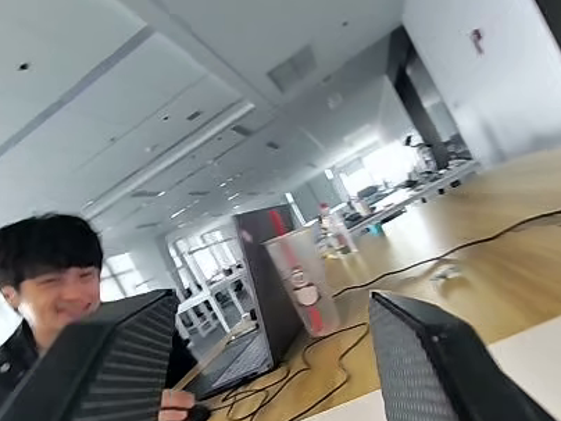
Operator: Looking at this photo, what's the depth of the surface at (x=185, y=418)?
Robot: Somewhere near 55.8 cm.
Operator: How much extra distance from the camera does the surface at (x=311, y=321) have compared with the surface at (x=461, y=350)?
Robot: It's 59.0 cm farther away.
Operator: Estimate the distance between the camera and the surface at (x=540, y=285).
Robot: 42.5 cm or so.
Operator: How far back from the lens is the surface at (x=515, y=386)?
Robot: 5.9 cm from the camera.
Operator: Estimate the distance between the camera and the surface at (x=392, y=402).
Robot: 8.2 cm, roughly.
